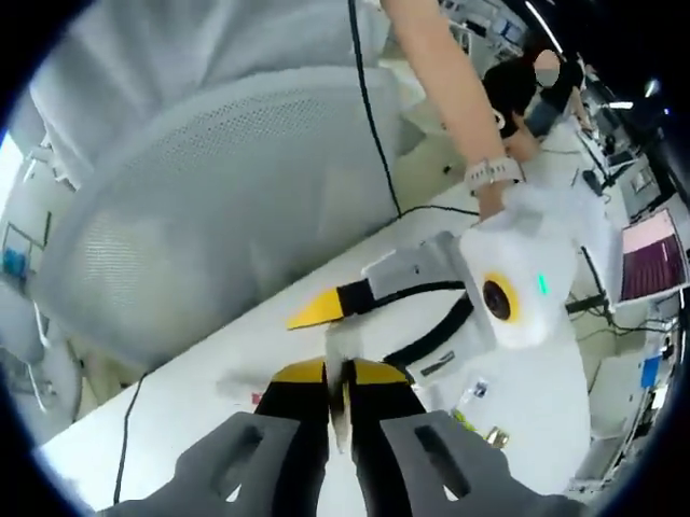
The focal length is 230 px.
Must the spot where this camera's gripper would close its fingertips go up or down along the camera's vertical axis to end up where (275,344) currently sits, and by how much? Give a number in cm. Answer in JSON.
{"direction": "down", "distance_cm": 4.4}

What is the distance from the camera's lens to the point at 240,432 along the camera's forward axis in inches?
1.91

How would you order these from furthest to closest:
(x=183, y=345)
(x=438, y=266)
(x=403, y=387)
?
(x=183, y=345)
(x=438, y=266)
(x=403, y=387)

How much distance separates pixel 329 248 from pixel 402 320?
0.433ft

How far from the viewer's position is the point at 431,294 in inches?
11.56

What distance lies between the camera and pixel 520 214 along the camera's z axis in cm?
8.5

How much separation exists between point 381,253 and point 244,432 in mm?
273

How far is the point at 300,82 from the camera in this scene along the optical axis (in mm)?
149

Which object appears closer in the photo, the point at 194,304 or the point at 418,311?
the point at 194,304

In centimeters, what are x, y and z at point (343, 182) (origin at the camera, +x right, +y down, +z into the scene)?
(0.2, -8.5, 24.2)

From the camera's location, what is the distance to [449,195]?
1.163 feet

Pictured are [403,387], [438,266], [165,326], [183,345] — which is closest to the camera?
[403,387]

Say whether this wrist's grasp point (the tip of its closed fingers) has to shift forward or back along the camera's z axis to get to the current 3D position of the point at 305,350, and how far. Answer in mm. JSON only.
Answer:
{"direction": "forward", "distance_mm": 124}

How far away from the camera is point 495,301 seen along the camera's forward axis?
8.8 cm

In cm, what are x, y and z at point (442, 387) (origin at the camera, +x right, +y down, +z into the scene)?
(13.7, 17.3, 25.4)

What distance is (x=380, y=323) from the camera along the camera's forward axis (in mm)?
273

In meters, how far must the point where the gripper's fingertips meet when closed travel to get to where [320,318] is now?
0.04

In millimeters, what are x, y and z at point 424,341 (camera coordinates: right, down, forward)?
(55, 55, 140)

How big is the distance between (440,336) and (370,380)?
7.4cm

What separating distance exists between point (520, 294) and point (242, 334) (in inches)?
10.68

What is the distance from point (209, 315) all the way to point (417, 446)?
0.881 ft

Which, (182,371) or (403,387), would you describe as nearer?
(403,387)

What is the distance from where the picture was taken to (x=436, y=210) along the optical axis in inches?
13.34

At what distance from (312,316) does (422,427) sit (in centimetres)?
11.3

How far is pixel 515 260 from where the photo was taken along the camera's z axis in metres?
0.07

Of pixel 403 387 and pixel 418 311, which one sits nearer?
pixel 403 387

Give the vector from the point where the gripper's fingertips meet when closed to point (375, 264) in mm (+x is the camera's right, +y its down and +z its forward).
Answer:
(11, -52, 22)
